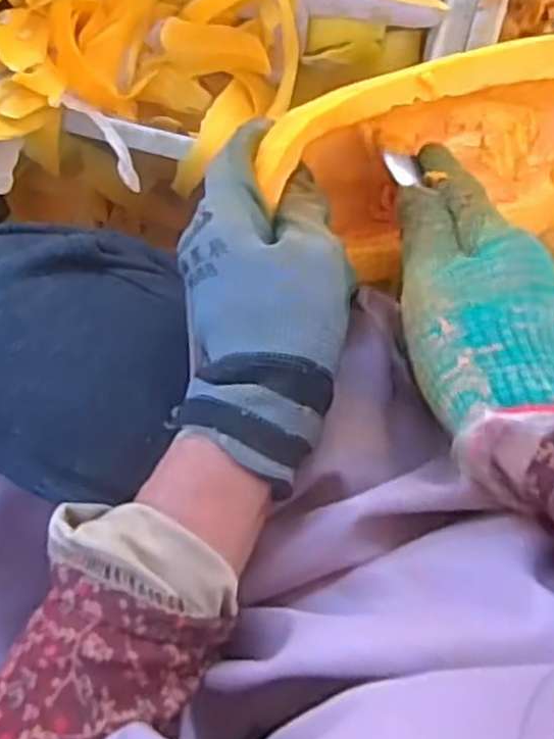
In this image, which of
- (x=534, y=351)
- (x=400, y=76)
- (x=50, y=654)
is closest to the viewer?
(x=50, y=654)

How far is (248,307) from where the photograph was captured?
32.9 cm

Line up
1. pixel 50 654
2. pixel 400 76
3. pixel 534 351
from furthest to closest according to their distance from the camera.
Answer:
pixel 400 76, pixel 534 351, pixel 50 654

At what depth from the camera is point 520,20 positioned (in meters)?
0.513

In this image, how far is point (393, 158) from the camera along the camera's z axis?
378 mm

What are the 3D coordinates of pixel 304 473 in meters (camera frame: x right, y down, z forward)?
(0.009, 0.041, 0.363)

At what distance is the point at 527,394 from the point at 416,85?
0.152m

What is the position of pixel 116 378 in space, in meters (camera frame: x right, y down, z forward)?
(-0.073, 0.003, 0.350)

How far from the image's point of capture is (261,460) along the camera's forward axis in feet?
1.063

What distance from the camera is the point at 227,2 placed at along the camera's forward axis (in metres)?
0.484

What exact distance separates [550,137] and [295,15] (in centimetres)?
17.6

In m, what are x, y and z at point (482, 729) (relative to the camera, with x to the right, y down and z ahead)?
(0.044, 0.079, 0.216)

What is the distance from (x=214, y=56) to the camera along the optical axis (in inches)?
20.10

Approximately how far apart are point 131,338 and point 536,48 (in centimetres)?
25.8

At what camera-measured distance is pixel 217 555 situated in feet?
1.048

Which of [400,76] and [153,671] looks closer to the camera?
[153,671]

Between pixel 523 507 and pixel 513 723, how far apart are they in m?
0.135

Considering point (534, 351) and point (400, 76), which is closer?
point (534, 351)

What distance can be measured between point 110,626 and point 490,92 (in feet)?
1.051

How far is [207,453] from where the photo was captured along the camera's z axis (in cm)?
32.3

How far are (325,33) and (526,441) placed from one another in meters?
0.314

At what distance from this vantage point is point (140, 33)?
20.04 inches
